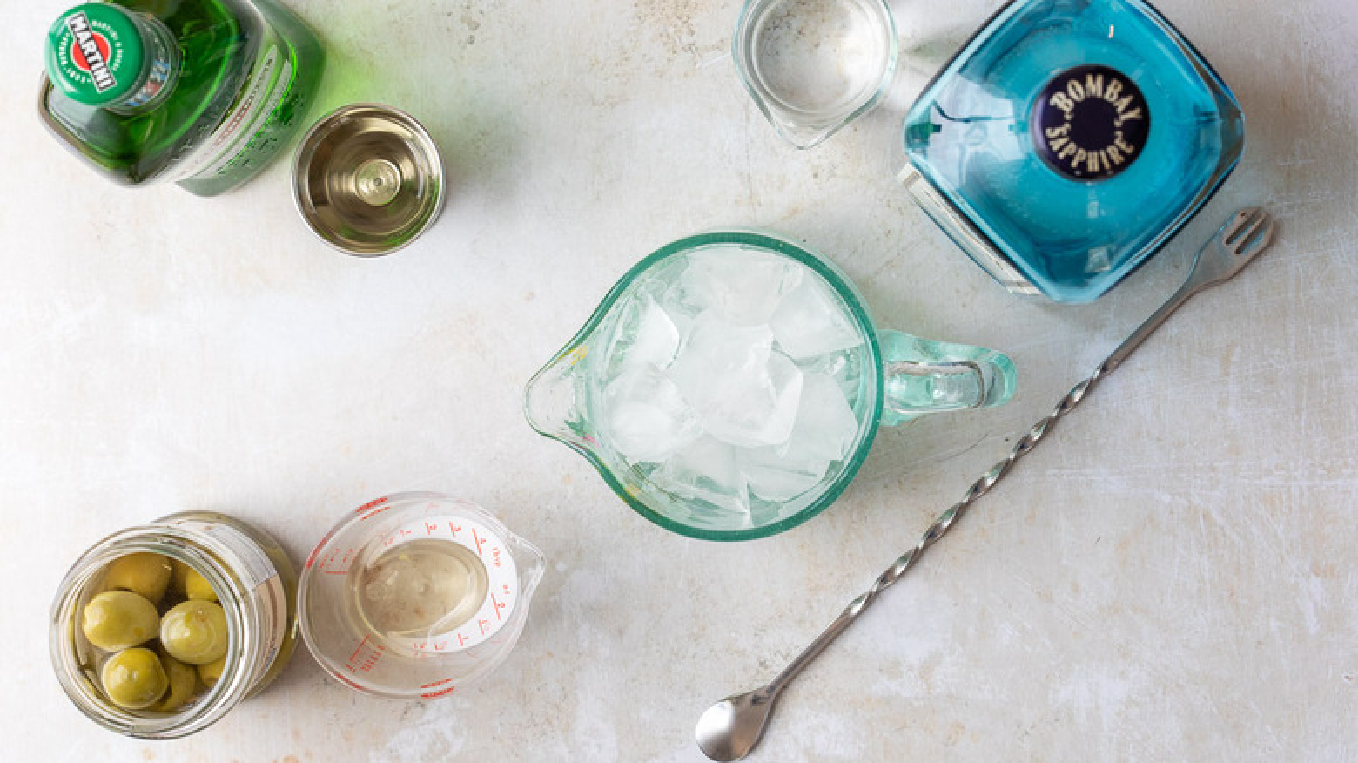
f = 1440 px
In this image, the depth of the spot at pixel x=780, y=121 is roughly 0.55m.
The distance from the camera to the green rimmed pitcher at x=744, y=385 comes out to 0.50m.
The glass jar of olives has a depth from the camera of 0.51m.
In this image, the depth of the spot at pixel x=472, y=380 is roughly 0.56m.
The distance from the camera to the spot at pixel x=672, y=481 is 0.51m.
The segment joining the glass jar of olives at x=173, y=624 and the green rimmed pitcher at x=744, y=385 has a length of 0.22m.
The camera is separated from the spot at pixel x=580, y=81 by 0.56m.
